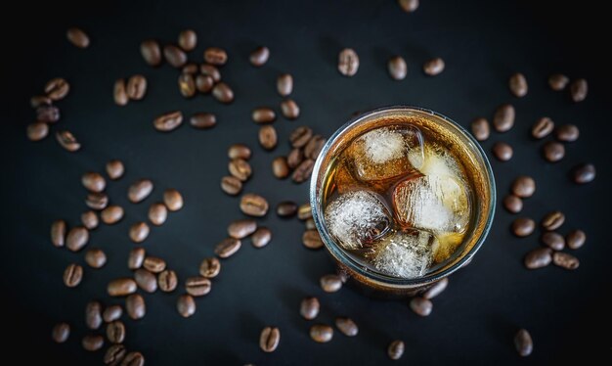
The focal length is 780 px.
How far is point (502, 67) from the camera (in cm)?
39.5
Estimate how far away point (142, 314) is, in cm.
38.1
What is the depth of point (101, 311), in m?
0.383
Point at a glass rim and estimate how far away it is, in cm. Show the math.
Location: (352, 261)
Endpoints: (313, 175), (485, 236)
Span in the image = sqrt((485 - 313)**2 + (236 - 175)**2) = 182 px
True span ~ 7.2 cm
Distance = focal length * true span / span in the image = 780 * 7.2 / 182 = 30.9 cm
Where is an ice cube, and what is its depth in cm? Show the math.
Location: (357, 219)
Endpoints: (326, 221), (389, 217)
Span in the image = sqrt((389 - 326)**2 + (221 - 217)**2) = 63 px
True span ~ 2.6 cm
Distance = focal length * true span / span in the image = 780 * 2.6 / 63 = 32.2 cm
